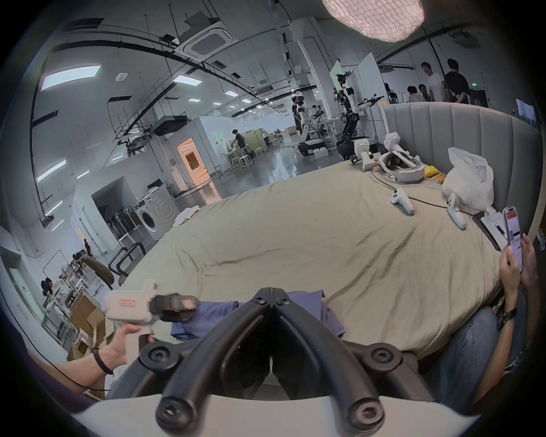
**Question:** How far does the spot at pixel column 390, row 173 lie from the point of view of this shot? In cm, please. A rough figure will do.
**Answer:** approx. 69 cm

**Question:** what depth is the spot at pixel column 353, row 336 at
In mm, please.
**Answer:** approx. 244 mm

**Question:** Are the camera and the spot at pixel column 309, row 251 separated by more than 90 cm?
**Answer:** no

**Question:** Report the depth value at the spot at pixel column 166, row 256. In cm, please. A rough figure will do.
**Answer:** approx. 87 cm

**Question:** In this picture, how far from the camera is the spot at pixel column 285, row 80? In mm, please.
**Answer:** approx. 5778 mm

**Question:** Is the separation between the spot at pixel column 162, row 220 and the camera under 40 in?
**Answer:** no

